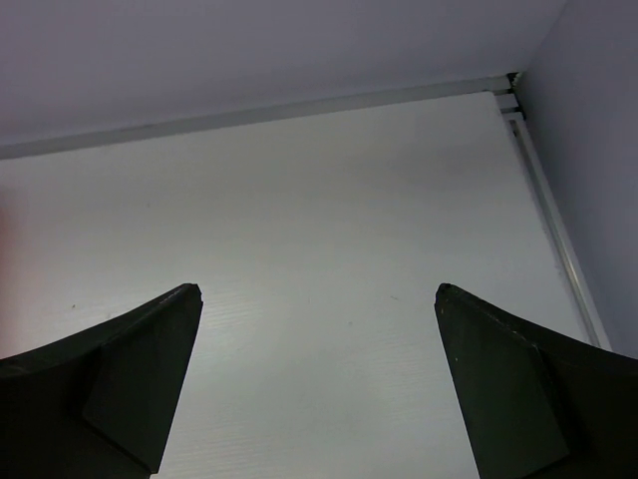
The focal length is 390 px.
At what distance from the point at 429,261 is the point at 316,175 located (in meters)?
0.161

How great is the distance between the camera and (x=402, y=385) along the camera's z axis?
0.377m

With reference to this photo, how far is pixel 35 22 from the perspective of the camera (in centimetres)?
35.6

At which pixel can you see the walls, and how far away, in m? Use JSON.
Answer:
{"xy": [419, 40], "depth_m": 0.439}

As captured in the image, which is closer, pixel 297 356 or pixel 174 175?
pixel 297 356

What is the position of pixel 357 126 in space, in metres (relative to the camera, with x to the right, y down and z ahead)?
(0.051, -0.136, 0.481)

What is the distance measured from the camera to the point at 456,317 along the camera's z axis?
0.417 ft

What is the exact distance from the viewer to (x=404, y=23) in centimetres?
41.5

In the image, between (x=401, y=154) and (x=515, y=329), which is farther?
(x=401, y=154)

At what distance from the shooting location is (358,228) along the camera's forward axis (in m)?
0.435

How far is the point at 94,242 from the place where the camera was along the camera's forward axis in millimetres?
439

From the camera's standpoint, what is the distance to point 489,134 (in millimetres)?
471

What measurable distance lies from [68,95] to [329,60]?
29.8cm

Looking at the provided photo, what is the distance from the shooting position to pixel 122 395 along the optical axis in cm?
9.3

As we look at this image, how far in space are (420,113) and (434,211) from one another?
0.133m

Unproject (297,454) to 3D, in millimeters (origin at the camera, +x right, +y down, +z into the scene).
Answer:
(-17, 199, 359)

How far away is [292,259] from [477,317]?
1.060 feet

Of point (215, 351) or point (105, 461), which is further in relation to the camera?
point (215, 351)
